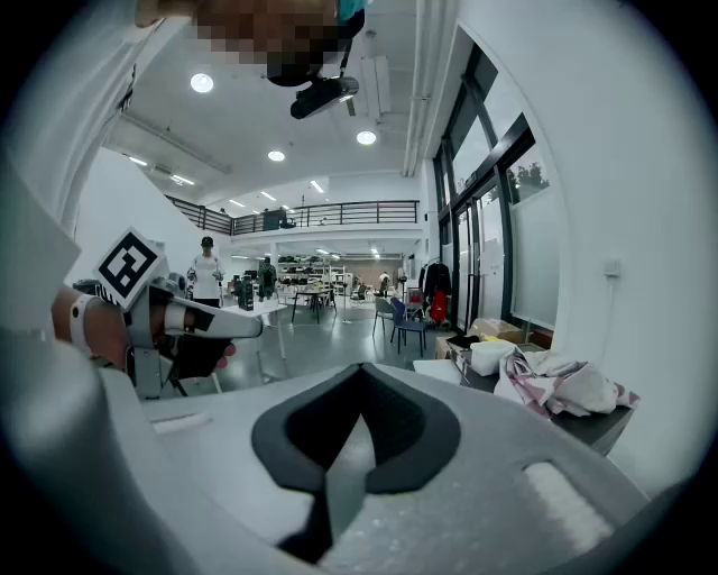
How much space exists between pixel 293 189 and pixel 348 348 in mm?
6756

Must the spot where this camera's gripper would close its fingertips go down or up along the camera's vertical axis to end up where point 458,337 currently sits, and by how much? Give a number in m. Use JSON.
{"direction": "down", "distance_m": 0.566}

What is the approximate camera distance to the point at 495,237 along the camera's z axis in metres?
1.835

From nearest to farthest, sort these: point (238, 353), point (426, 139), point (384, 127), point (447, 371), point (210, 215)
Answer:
1. point (447, 371)
2. point (238, 353)
3. point (426, 139)
4. point (384, 127)
5. point (210, 215)

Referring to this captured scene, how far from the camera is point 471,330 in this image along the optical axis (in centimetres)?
163.7

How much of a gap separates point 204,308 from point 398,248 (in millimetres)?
6165

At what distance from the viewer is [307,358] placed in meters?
2.266

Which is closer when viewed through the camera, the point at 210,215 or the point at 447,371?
the point at 447,371

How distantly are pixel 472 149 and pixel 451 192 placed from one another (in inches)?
43.00

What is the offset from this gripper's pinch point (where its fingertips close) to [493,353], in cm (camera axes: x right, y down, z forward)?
(41.8, 16.6, 31.1)

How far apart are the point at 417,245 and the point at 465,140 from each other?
3.601m

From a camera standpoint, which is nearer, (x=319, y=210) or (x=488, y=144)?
(x=488, y=144)

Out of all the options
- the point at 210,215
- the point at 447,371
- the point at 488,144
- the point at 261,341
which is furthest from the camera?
the point at 210,215

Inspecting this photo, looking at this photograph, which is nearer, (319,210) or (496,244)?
(496,244)

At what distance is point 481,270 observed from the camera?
2.222 m

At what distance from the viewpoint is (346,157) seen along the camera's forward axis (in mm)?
5044

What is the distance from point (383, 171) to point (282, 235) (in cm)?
427.0

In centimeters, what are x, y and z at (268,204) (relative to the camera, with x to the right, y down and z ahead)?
(-400.7, -342.9, 673.0)

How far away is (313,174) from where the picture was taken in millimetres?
5630

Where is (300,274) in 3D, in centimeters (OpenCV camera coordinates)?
(-205.5, -24.8, 582.0)

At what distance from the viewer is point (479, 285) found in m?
2.284

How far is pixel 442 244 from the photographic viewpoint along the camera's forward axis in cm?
404.0

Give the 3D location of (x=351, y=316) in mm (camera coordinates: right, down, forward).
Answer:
(-182, 953, 4625)

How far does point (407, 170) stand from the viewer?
16.405 ft

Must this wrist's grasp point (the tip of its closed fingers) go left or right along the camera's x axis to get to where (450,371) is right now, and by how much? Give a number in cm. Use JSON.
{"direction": "right", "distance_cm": 36.6}

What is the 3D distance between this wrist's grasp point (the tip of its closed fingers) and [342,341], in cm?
297.8

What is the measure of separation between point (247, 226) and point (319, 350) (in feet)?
21.415
